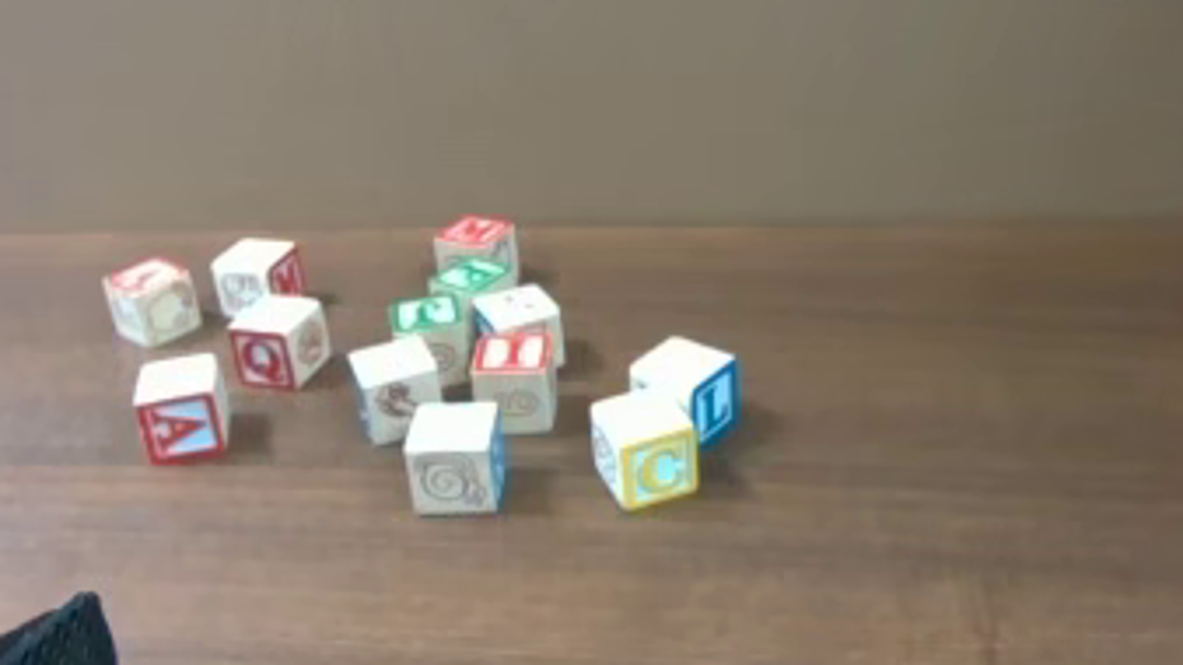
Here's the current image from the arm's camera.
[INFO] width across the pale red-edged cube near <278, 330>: 4.0 cm.
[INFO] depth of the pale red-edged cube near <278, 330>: 48.7 cm.
